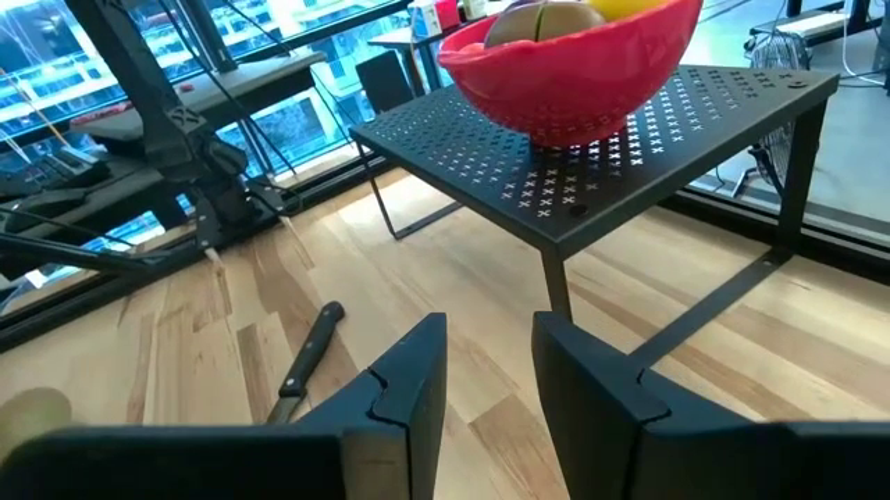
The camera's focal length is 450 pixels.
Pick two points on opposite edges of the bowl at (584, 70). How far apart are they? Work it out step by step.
Physical size ~ 11.5 cm
Edges: (459, 88), (675, 67)
Apparent size = sqrt((675 - 459)**2 + (88 - 67)**2) = 217 px
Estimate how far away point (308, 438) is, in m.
0.034
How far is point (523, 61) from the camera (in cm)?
21.0
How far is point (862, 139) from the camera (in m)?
1.915
